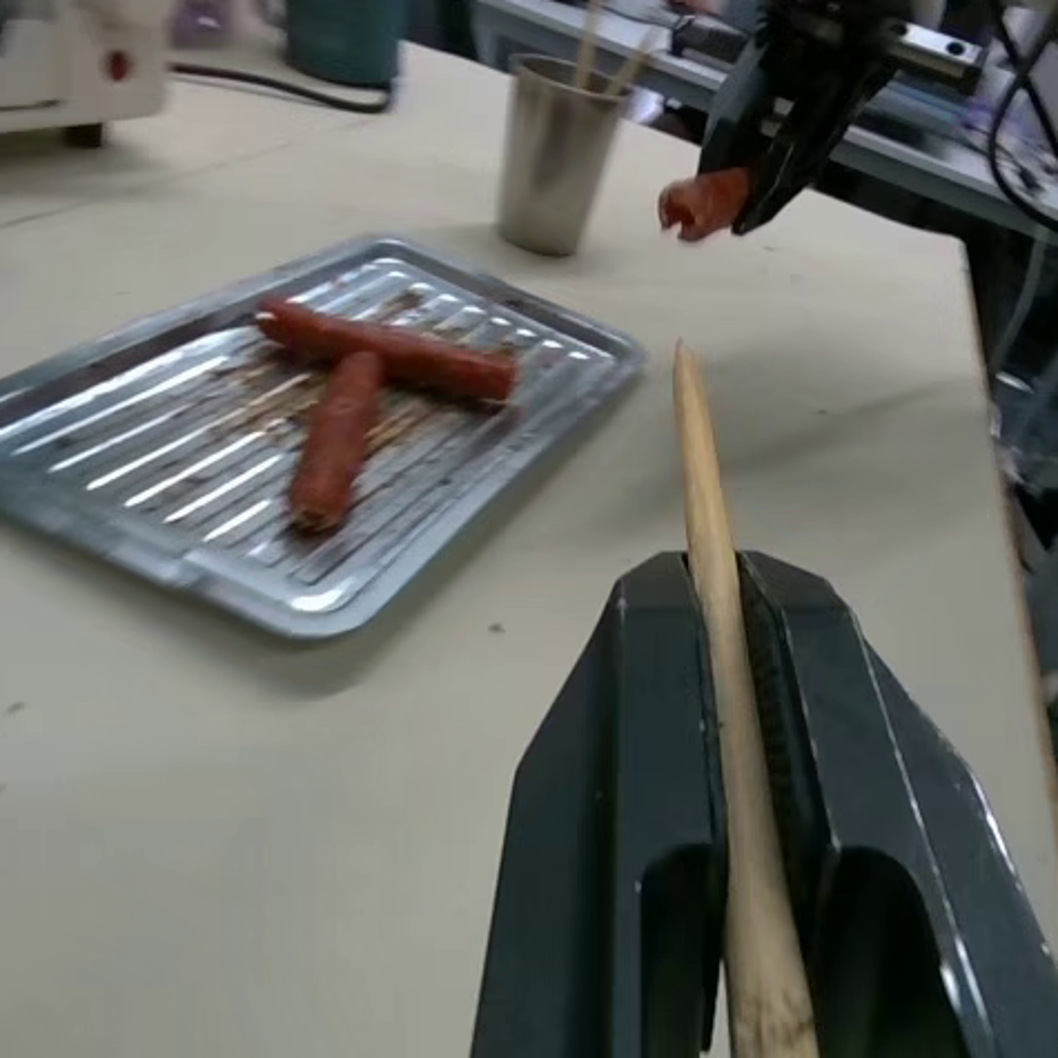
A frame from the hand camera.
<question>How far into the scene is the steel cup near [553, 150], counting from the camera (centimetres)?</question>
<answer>44.5 centimetres</answer>
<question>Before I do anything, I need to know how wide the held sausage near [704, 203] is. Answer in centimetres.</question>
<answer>2.1 centimetres</answer>
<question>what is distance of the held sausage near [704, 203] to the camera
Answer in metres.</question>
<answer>0.315 metres</answer>
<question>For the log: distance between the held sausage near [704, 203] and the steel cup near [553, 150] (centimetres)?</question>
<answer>16.4 centimetres</answer>
